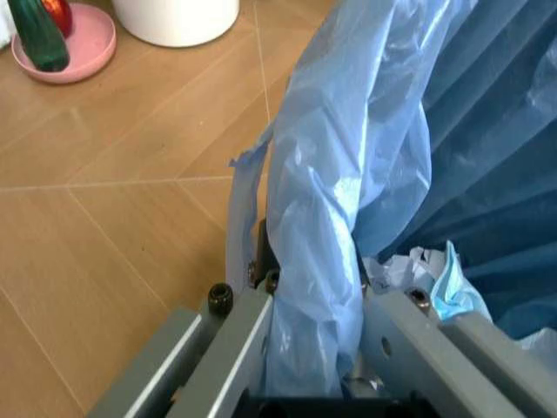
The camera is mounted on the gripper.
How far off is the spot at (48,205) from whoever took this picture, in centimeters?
47.5 centimeters, roughly.

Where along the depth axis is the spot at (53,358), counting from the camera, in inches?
The spot at (53,358) sits about 15.0 inches away.

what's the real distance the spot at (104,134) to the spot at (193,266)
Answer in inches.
About 11.5 inches, straight-line.

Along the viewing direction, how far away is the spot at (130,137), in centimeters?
I'd say 56.0 centimeters.

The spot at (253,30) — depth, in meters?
Approximately 0.769 meters.

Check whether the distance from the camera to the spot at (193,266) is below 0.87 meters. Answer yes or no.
yes

